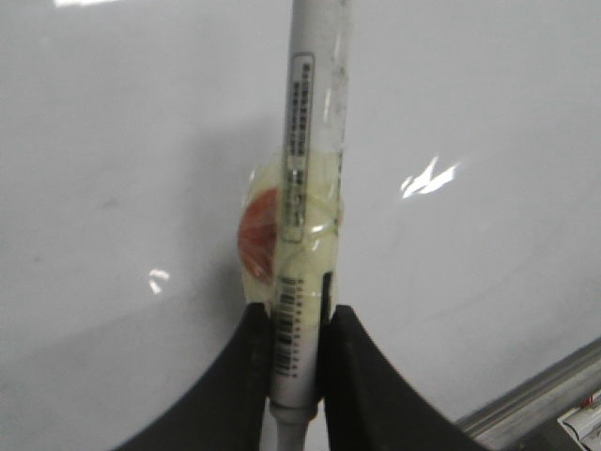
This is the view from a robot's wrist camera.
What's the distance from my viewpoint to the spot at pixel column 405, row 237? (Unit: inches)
7.3 inches

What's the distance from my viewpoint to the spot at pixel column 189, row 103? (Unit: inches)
6.1 inches

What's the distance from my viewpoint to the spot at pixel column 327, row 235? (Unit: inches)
4.3 inches

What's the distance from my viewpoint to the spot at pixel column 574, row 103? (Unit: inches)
8.8 inches

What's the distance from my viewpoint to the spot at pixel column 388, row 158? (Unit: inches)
7.2 inches

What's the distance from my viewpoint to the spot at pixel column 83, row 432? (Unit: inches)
5.4 inches

